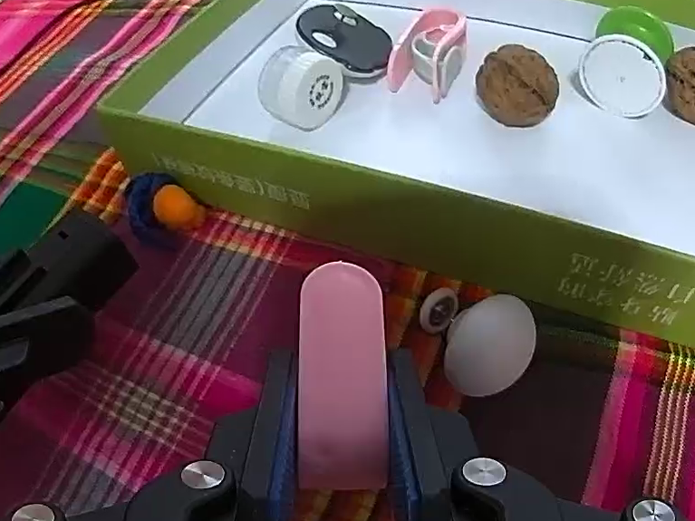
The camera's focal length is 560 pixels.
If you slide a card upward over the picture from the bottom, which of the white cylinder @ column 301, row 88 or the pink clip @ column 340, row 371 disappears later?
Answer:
the white cylinder
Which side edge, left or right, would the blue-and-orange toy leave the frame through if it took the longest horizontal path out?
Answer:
right
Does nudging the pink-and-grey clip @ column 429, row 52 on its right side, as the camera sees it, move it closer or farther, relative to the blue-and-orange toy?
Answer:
closer
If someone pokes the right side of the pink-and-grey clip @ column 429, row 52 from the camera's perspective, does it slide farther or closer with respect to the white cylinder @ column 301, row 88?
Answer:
closer
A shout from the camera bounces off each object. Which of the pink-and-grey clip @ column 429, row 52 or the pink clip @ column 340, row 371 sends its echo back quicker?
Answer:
the pink clip
